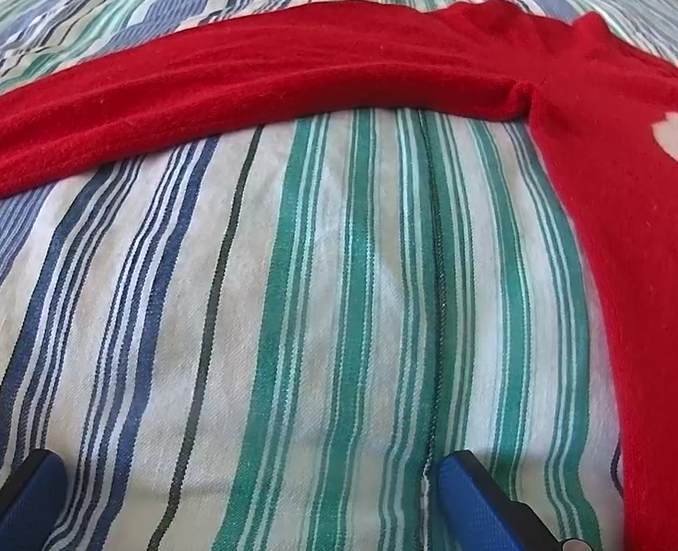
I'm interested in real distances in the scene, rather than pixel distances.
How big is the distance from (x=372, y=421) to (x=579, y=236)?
9.4 cm

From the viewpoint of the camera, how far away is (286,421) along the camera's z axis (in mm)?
93

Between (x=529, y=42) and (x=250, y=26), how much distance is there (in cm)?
17.4

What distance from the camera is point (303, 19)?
21.2 cm

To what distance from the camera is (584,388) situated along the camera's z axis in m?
0.102

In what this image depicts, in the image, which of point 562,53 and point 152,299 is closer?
point 152,299

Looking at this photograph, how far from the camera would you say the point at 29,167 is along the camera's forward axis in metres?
0.139

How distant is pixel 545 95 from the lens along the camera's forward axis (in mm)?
190

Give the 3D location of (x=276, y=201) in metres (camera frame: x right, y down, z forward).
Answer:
(-0.018, -0.022, 0.132)

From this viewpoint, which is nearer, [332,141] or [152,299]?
[152,299]

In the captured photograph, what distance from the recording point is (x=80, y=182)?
137 mm

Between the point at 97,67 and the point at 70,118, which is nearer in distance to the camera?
the point at 70,118

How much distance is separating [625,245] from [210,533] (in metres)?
0.147

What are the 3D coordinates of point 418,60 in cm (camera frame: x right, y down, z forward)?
(4.2, -10.3, 19.5)

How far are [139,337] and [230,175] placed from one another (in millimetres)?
62

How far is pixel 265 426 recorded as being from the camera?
9.2 cm

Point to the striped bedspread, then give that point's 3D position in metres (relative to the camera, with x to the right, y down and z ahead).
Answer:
(255, 357), at (-0.019, 0.019, 0.101)

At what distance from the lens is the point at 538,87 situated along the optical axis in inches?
7.73
